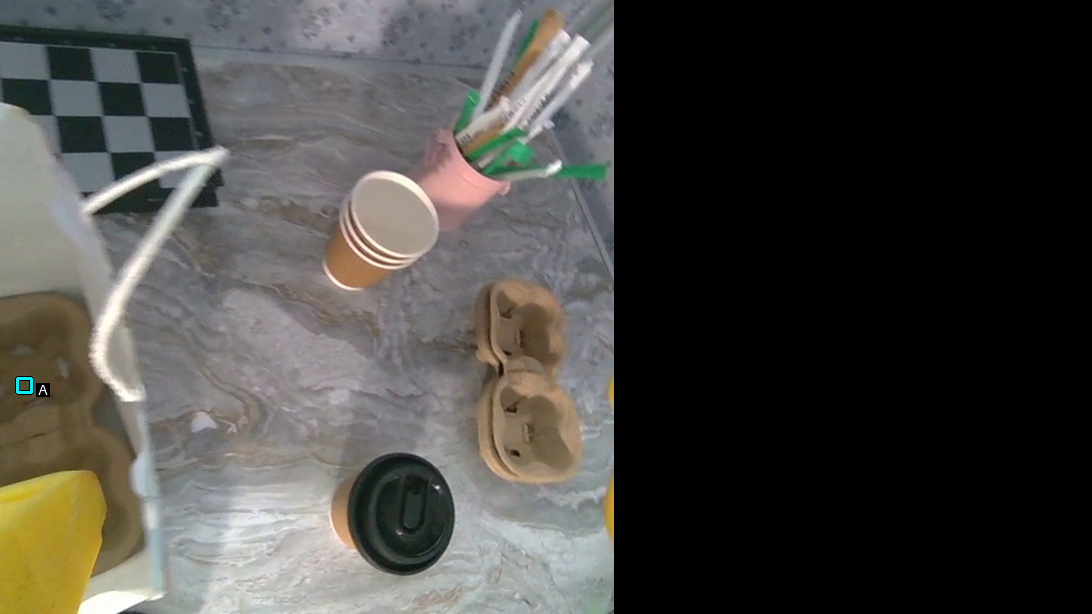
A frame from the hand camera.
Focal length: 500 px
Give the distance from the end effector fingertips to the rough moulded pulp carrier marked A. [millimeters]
406mm
